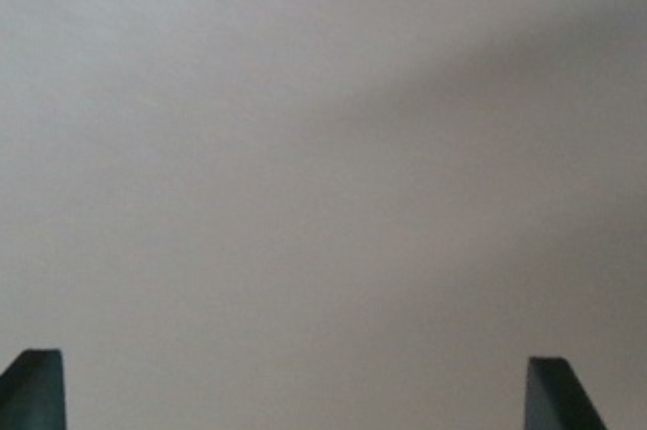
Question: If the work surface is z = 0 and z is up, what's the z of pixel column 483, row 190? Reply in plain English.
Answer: It's 0.0 inches up.

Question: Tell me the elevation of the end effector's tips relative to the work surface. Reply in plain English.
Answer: The drop is 13.9 inches.

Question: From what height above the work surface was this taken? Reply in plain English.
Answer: The camera is at 19.9 inches.

